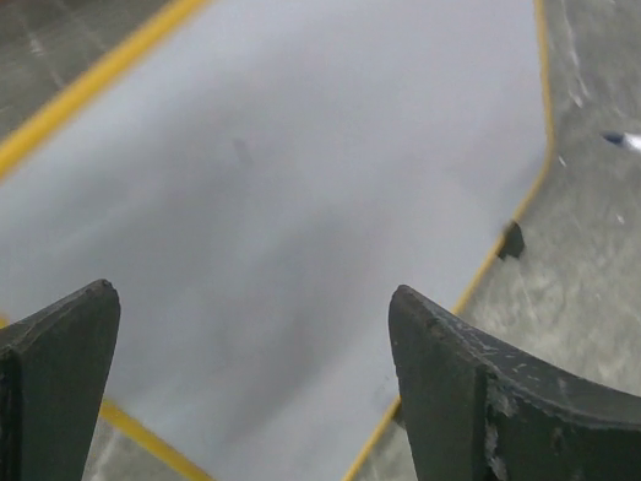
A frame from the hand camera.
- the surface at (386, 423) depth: 33.8 centimeters.
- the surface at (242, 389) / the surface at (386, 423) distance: 14.0 centimeters.
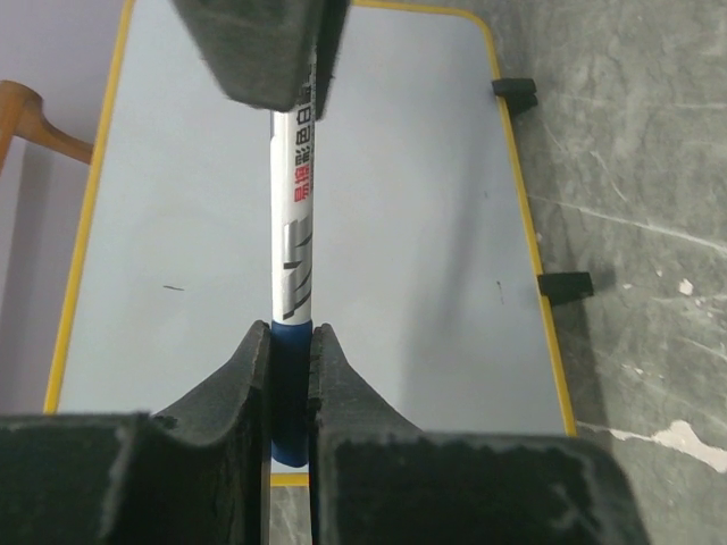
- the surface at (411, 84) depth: 35.8 centimeters.
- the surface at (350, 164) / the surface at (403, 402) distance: 15.4 centimeters.
